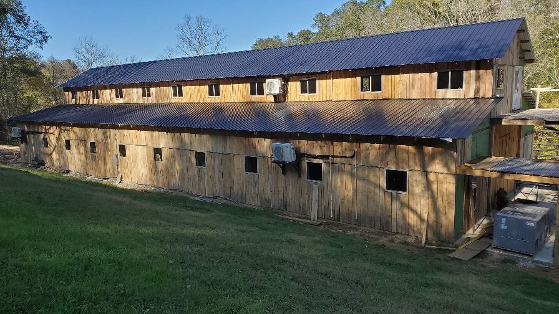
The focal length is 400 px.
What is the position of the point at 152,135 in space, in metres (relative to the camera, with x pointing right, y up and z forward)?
(-7.41, 1.26, 23.05)

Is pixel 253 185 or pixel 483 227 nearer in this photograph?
pixel 483 227

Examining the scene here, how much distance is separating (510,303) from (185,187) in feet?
54.7

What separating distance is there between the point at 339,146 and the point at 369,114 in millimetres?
1876

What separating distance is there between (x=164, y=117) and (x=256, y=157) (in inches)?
302

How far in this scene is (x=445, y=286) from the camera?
9.82m

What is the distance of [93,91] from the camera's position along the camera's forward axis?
31.4 meters

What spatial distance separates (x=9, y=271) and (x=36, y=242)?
5.24 ft

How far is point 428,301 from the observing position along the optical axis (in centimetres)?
855

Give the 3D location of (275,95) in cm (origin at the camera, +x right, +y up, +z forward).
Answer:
(-22, 332, 2114)

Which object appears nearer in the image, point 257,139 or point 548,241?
point 548,241

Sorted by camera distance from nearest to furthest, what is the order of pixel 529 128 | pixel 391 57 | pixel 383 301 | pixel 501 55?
pixel 383 301
pixel 501 55
pixel 391 57
pixel 529 128

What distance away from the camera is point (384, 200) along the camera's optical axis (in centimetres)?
1512

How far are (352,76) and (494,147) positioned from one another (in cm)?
690

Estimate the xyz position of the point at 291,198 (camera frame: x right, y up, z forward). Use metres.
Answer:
(0.52, -1.86, 17.73)

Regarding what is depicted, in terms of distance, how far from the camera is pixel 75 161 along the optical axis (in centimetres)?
2795

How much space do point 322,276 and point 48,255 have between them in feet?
18.9

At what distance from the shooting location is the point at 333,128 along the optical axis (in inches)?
626

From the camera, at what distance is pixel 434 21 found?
43.4m

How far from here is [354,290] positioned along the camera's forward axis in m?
8.64

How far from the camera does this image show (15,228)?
8.73m

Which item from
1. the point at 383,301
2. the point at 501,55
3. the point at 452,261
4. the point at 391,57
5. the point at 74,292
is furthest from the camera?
the point at 391,57

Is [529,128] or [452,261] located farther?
[529,128]
